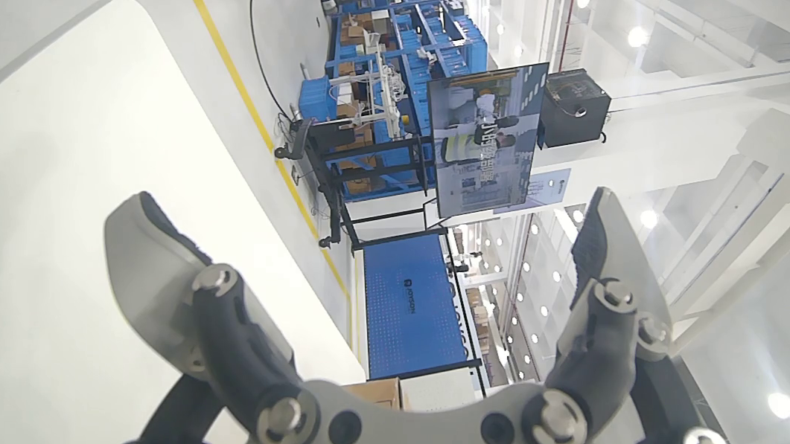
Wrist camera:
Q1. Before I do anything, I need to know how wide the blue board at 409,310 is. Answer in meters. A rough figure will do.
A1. About 0.90 meters, judging by the image.

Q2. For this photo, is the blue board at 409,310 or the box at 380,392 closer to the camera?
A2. the box

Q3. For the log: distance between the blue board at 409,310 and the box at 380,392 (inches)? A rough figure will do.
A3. Straight line: 137 inches.

